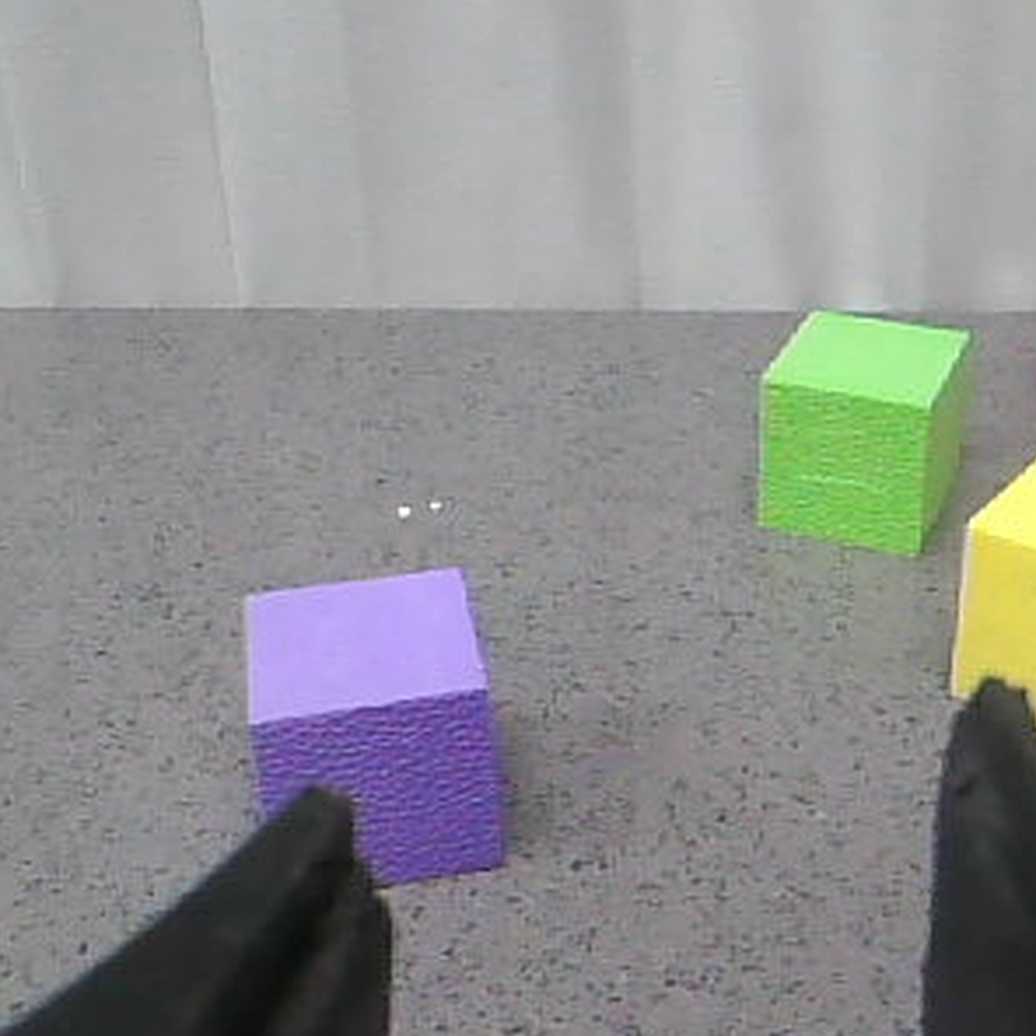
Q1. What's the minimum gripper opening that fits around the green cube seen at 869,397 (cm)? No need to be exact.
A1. ~7cm.

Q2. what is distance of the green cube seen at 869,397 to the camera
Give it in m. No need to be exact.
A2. ~0.58m.

